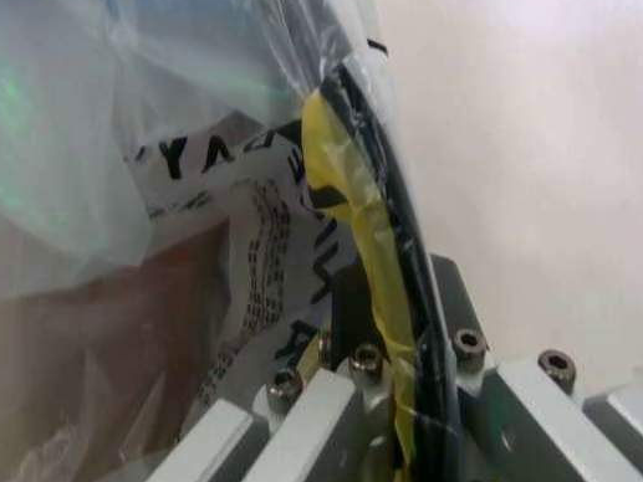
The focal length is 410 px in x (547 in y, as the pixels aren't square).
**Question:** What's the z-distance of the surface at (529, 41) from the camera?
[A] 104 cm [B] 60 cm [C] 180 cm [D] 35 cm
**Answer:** [D] 35 cm

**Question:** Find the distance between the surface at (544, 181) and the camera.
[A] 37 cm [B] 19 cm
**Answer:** [A] 37 cm

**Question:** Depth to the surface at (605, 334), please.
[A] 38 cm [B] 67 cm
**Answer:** [A] 38 cm

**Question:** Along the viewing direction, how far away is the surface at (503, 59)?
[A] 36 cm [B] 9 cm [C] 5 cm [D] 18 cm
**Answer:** [A] 36 cm

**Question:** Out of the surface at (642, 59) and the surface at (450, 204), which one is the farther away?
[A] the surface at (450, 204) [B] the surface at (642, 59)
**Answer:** [A] the surface at (450, 204)

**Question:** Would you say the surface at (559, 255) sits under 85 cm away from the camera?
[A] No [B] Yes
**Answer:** [B] Yes

